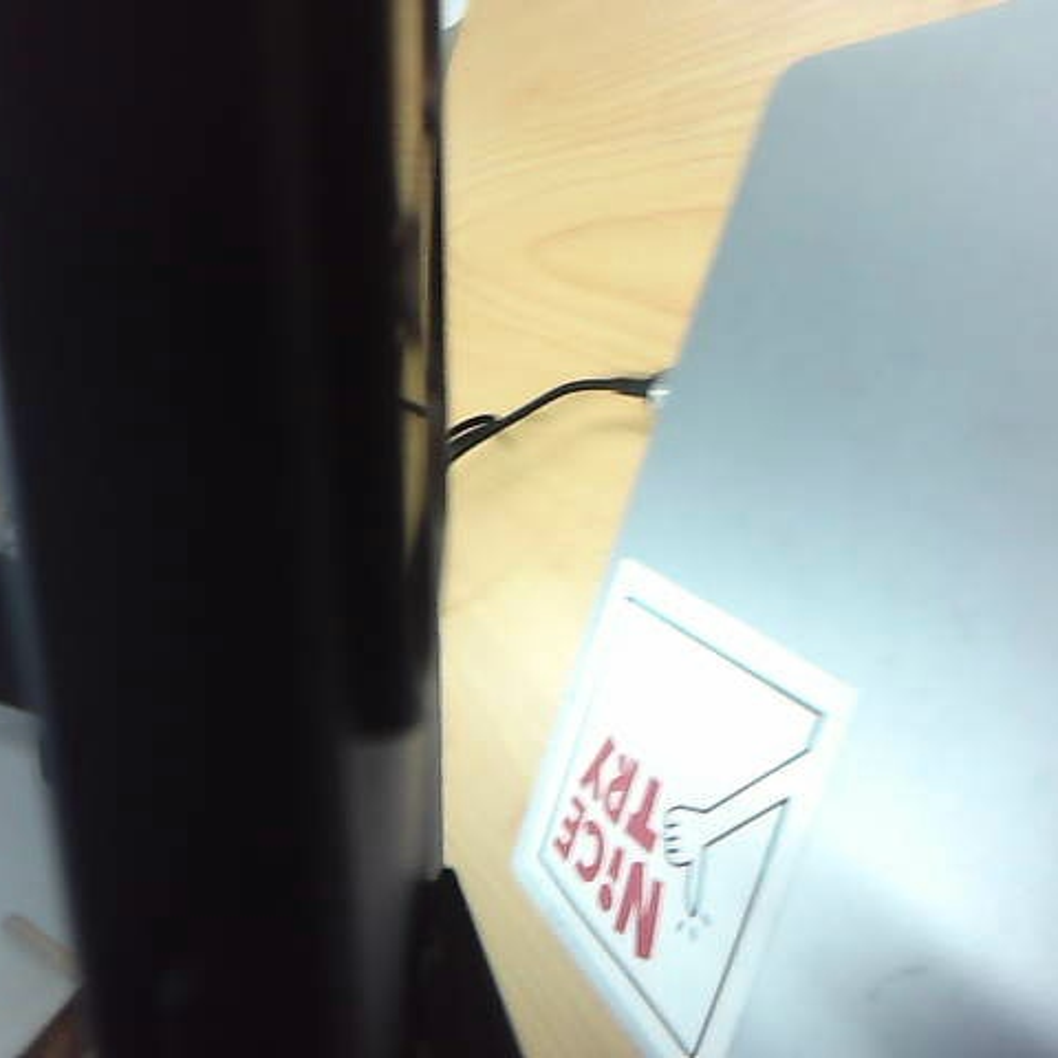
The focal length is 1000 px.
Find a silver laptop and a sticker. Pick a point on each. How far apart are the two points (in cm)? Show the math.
Silver laptop: at (907, 472), depth ≈ 18.8 cm
Sticker: at (693, 750), depth ≈ 22.5 cm
Gap in the image plane ≈ 6.8 cm
Depth gap = 22.5 - 18.8 = 3.7 cm
Straight-line distance = √(gap in the image plane² + depth gap²) = √(6.8² + 3.7²) = 7.7 cm
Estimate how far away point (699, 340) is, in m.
0.257
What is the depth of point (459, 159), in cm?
53.2
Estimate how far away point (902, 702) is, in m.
0.178
